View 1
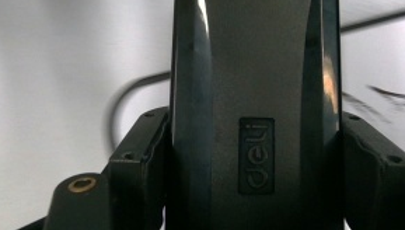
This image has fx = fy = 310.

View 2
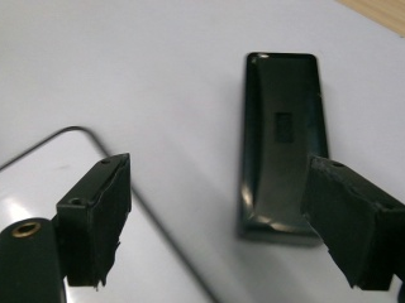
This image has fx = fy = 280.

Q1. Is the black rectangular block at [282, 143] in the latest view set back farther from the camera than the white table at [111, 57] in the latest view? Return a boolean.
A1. False

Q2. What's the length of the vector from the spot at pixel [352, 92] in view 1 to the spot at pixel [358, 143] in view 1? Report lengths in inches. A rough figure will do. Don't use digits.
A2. Two inches

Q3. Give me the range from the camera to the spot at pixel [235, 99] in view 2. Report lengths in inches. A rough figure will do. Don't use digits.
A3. Eight inches

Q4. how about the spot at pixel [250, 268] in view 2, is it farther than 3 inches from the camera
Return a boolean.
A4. True

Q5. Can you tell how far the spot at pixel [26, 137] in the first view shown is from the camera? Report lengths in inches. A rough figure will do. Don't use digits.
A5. Five inches

